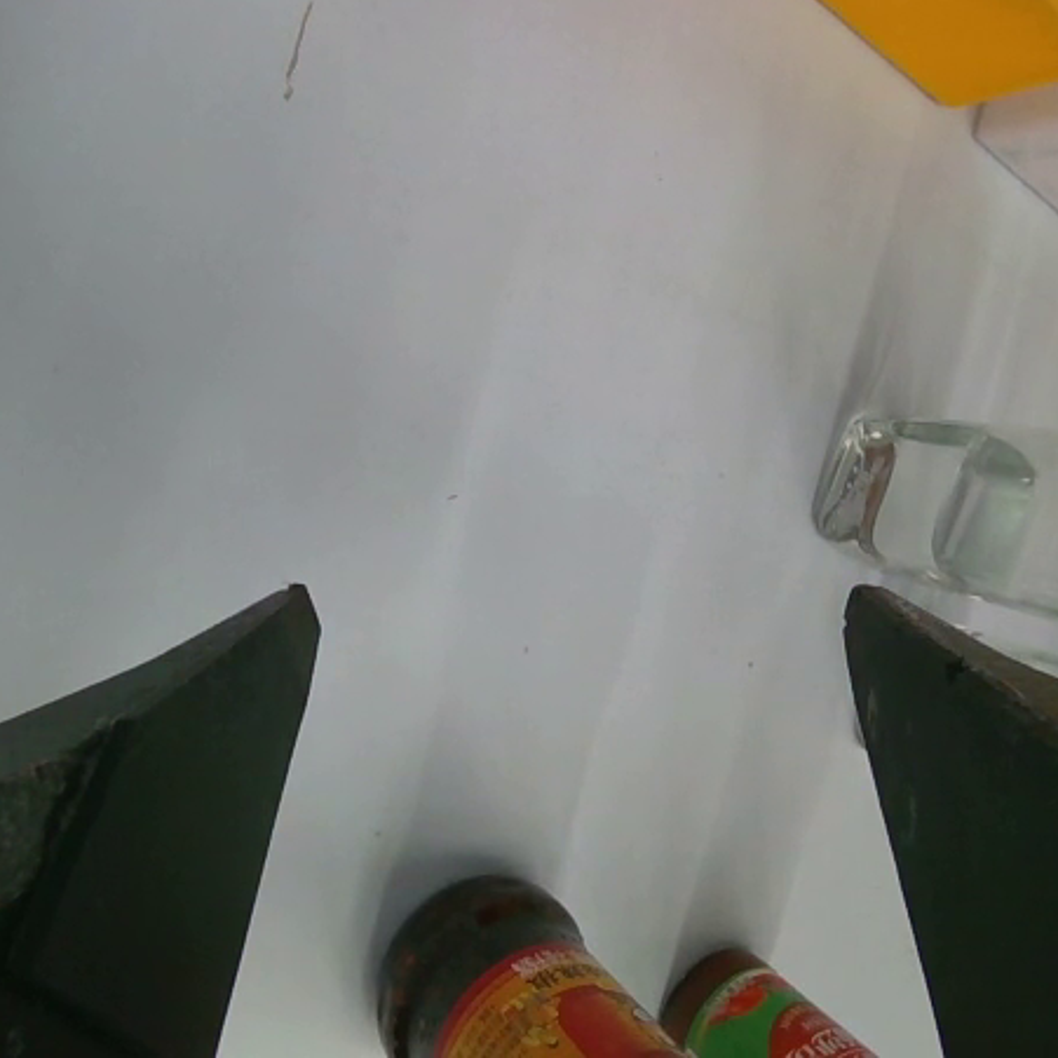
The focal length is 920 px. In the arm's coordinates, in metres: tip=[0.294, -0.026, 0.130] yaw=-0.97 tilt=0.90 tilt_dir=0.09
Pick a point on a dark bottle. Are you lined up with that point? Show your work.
Dark bottle: at (489, 970)
Where the gripper would land if it went straight down: (350, 521)
Gap right in the picture ≈ 0.022 m
Gap up in the picture ≈ -0.122 m
Picture right, in the arm's axes = (cos(yaw), sin(yaw)) = (cos(-0.97), sin(-0.97)) = (0.565, -0.825)
Picture up, in the arm's axes = (-sin(yaw), cos(yaw)) = (0.825, 0.565)
Move = gap right × picture right + gap up × picture up = 0.022 × (0.565, -0.825) + (-0.122) × (0.825, 0.565) = (-0.088, -0.087) m
New position = tip + move = (0.294, -0.026) + (-0.088, -0.087) = (0.206, -0.113) m
Length of the move = √((-0.088)² + (-0.087)²) = 0.124 m
Lined up (within 0.02 m)? 0.124 ≥ 0.02, so no
